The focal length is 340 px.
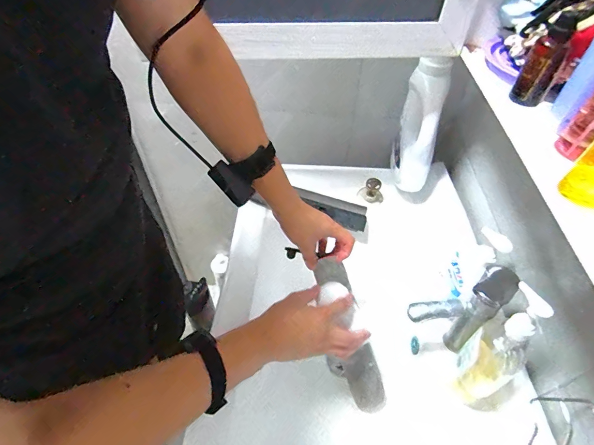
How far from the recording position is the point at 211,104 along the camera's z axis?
0.450 m

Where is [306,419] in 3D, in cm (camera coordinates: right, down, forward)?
(1.5, 33.1, 58.8)

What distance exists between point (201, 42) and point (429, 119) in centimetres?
44.3

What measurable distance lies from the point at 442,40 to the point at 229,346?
1.752 feet

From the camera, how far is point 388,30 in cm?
47.4

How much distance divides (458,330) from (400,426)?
0.627 ft

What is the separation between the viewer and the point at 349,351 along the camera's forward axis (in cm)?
52.2

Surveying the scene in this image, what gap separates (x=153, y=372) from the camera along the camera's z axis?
366 mm

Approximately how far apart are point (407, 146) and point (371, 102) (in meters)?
0.150

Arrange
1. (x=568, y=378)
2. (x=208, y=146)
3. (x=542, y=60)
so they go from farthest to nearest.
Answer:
(x=208, y=146), (x=568, y=378), (x=542, y=60)

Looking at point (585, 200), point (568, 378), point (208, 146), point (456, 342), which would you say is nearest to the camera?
point (585, 200)

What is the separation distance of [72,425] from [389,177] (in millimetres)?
707

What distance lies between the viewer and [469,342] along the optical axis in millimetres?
485

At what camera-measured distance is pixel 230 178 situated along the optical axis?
19.19 inches

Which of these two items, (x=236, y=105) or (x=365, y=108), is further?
(x=365, y=108)

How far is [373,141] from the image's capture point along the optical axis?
813 mm

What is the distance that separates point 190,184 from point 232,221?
173 millimetres

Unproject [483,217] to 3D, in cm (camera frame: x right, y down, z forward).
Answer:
(35.2, -1.1, 64.7)

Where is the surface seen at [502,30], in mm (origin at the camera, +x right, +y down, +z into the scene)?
(294, -275, 479)

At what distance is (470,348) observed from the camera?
485 millimetres

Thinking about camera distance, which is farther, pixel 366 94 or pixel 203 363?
pixel 366 94

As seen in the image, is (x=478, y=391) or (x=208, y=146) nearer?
(x=478, y=391)

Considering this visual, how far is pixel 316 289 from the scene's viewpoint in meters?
0.561
